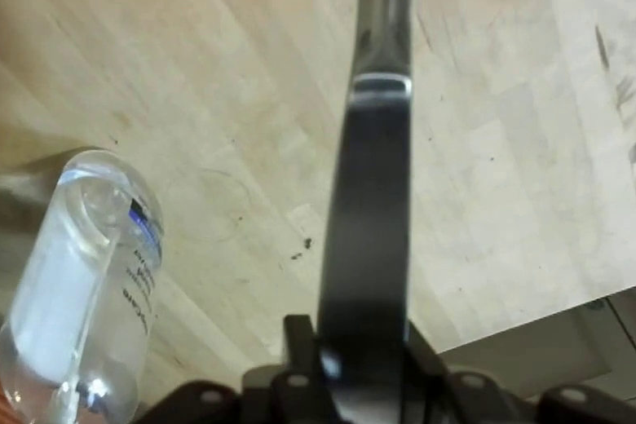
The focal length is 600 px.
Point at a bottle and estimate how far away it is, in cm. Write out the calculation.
Location: (74, 331)
Endpoints: (8, 314), (146, 340)
Size in the image = √((146 − 8)² + (340 − 314)²) = 140 px
True size ≈ 8.0 cm
Distance = focal length × true size / size in the image = 600 × 8.0 / 140 = 34.3 cm
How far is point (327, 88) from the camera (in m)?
0.390
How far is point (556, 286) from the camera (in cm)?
50.9
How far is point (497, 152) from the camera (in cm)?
42.0
